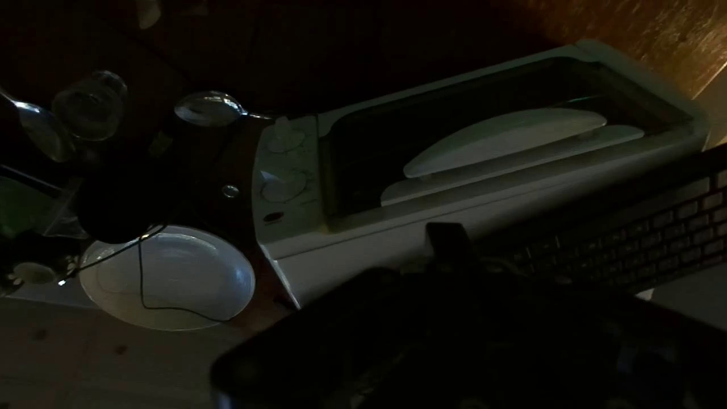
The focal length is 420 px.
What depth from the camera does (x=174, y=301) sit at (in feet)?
1.99

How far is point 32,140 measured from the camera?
0.43 metres

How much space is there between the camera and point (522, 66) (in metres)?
0.43

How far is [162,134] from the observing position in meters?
0.45

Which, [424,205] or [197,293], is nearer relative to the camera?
[424,205]

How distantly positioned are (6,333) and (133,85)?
1.48 m

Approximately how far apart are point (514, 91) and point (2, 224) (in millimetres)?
577

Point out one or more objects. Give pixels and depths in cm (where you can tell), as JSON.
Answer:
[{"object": "white plate", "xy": [170, 279], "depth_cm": 58.4}, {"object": "clear glass", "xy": [91, 108]}, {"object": "top knob", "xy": [283, 186], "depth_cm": 35.4}]

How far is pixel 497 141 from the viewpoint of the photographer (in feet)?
0.94

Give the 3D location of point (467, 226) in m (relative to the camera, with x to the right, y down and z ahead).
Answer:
(0.081, 0.017, 0.334)

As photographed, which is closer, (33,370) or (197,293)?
(197,293)

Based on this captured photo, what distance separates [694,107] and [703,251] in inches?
5.21

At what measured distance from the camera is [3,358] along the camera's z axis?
135.4 cm

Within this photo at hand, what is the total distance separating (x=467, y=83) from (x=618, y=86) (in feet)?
0.45

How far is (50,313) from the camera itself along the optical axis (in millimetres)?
1495

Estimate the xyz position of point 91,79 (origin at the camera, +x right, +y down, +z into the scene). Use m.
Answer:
(-0.262, -0.121, 0.397)

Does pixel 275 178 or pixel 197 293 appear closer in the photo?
pixel 275 178

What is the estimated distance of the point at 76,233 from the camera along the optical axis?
1.555 feet
